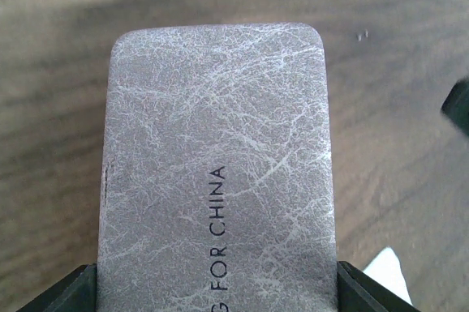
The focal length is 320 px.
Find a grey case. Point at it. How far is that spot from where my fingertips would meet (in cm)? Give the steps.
Where the fingertips would meet: pixel (214, 282), depth ≈ 9.5 cm
Grey case: pixel (217, 258), depth ≈ 8.1 cm
Forward = object depth − fingertip depth = 8.1 − 9.5 = -1.4 cm
Right of the fingertips ≈ 0.1 cm
Down from the fingertips ≈ -1.1 cm
Straight-line distance = √(forward² + right² + down²) = √((-1.4)² + 0.1² + (-1.1)²) = 1.8 cm
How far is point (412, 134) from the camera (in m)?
0.229
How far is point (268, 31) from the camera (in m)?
0.093
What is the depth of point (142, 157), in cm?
8.8
